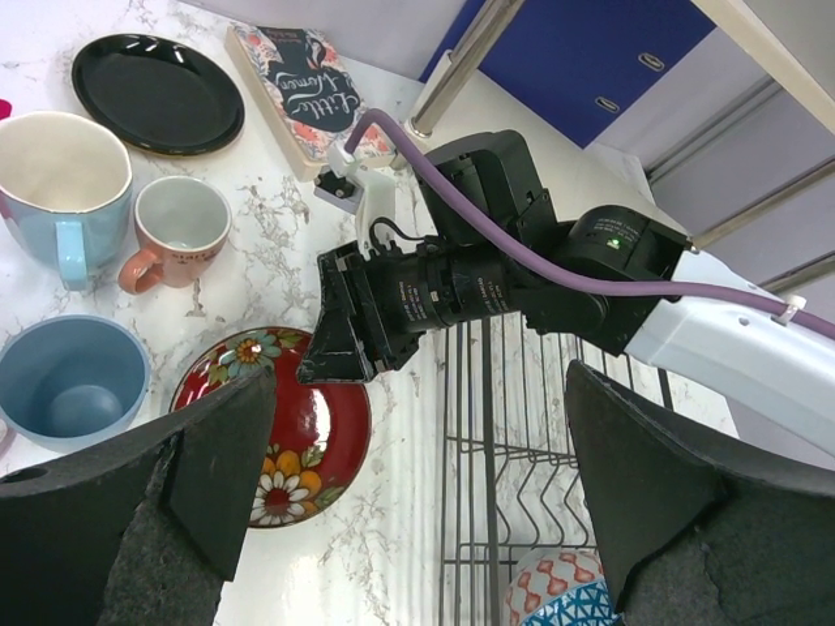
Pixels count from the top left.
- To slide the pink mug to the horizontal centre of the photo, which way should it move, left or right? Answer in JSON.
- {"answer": "right"}
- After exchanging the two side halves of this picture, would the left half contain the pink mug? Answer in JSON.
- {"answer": "no"}
